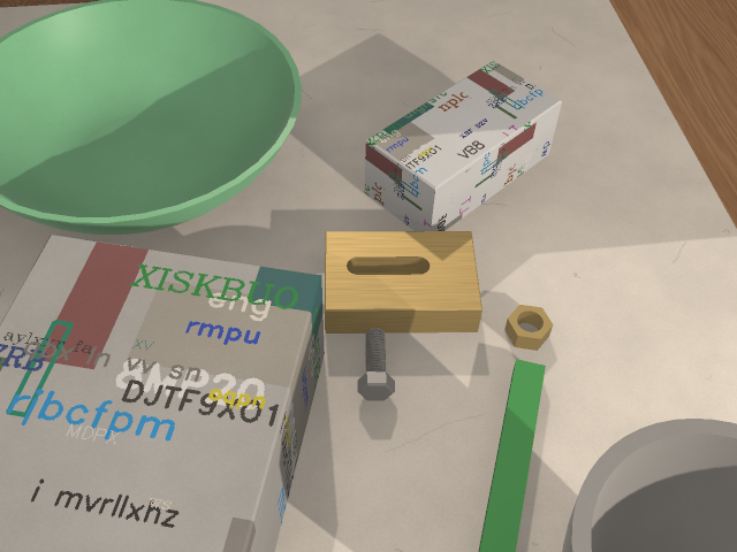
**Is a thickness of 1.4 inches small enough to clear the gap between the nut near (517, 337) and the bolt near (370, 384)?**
yes

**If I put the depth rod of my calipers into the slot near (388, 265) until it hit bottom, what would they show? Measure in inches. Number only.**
0.4

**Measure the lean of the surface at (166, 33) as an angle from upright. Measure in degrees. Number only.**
33

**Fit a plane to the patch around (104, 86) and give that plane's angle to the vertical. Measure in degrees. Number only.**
53

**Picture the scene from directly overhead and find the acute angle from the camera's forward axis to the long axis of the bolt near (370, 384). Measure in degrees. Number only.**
2

